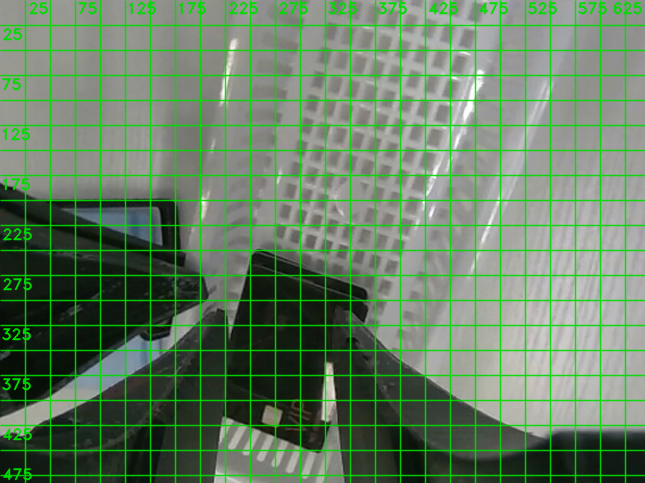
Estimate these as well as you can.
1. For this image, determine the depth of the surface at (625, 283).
~0.226m.
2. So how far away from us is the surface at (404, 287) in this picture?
~0.245m.
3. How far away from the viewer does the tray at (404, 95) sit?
~0.232m.
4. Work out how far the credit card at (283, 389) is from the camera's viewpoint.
~0.256m.
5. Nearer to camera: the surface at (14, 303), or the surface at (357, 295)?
The surface at (14, 303).
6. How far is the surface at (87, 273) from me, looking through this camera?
~0.179m.
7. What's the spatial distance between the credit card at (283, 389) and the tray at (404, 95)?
~0.145m.
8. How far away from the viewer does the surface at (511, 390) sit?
~0.243m.
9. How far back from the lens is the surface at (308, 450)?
~0.268m.
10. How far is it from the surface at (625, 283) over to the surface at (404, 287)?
~0.090m.
